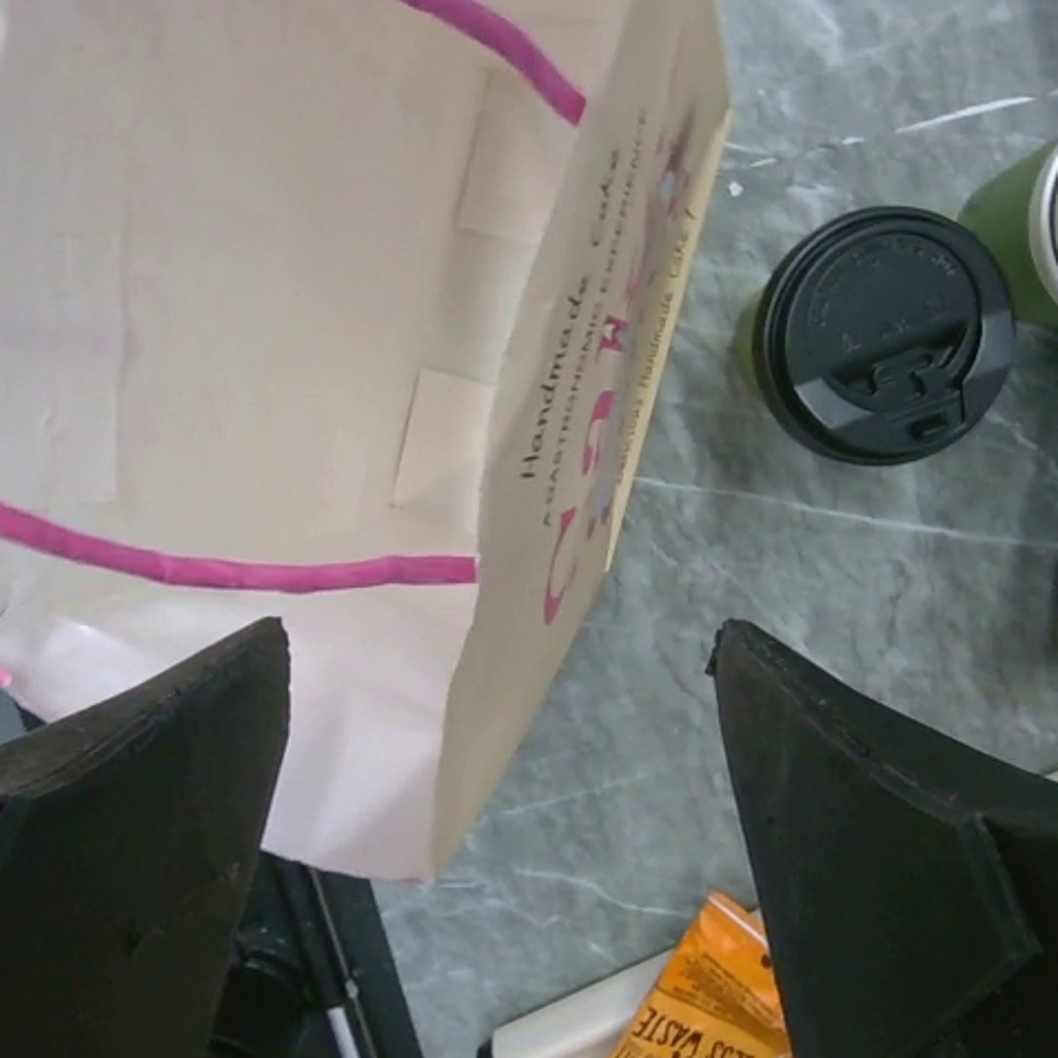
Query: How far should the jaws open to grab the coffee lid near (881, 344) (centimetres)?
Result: 8.6 centimetres
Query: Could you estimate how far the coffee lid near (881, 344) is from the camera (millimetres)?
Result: 297 millimetres
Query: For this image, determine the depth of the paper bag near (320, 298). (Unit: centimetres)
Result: 31.3 centimetres
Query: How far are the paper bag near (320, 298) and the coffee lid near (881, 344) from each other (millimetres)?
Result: 197 millimetres
